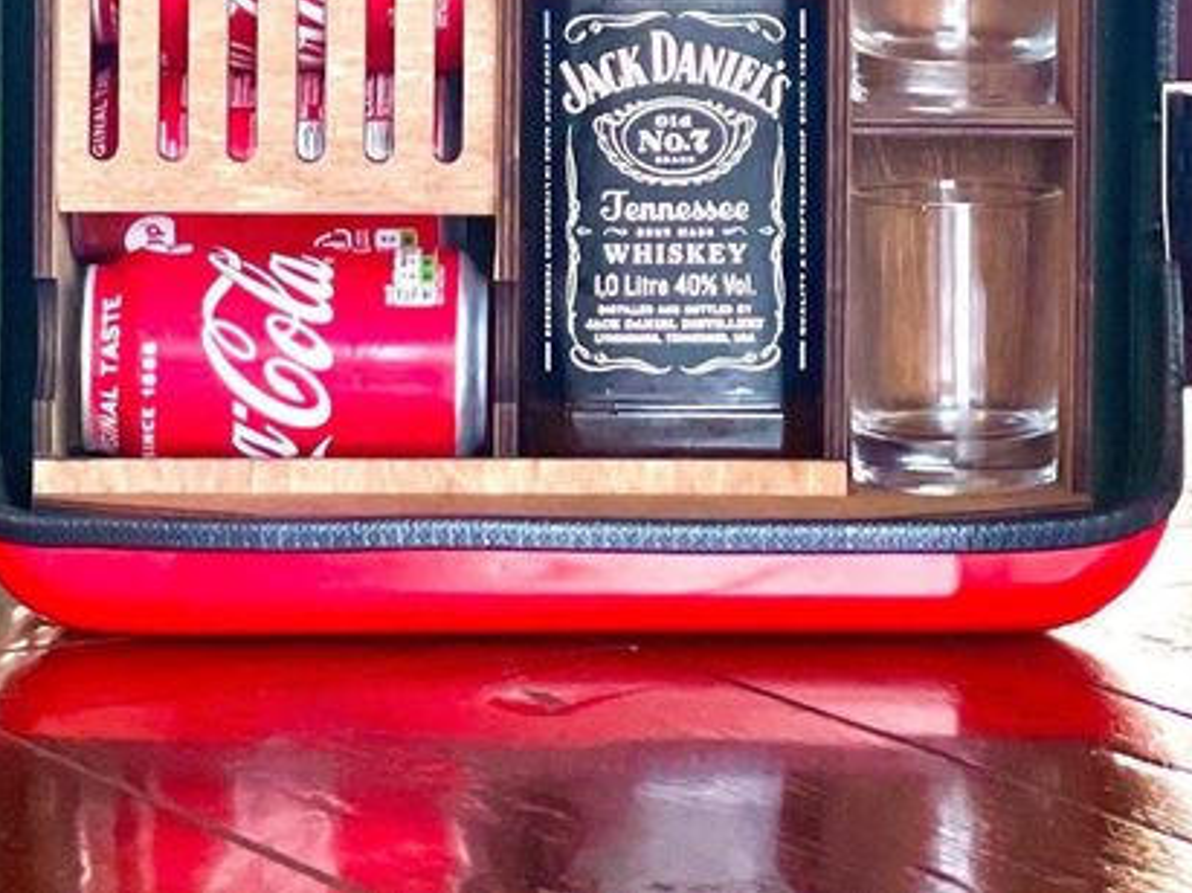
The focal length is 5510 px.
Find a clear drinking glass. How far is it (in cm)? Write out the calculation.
Pixel: (955, 331)
Edge pixels: (952, 491), (958, 178)
Size in the image = √((958 − 952)² + (491 − 178)²) = 313 px
Physical size ≈ 9.1 cm
Depth = focal length × physical size / size in the image = 5510 × 9.1 / 313 = 160.2 cm
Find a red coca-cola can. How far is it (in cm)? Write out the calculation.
Pixel: (285, 355)
Edge pixels: (82, 355), (485, 352)
Size in the image = √((485 − 82)² + (355 − 352)²) = 403 px
Physical size ≈ 11.5 cm
Depth = focal length × physical size / size in the image = 5510 × 11.5 / 403 = 157.2 cm
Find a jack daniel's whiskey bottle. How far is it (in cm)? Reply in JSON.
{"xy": [677, 85], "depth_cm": 157.4}
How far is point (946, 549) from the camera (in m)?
1.544
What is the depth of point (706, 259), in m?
1.578
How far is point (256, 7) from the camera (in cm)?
158.6
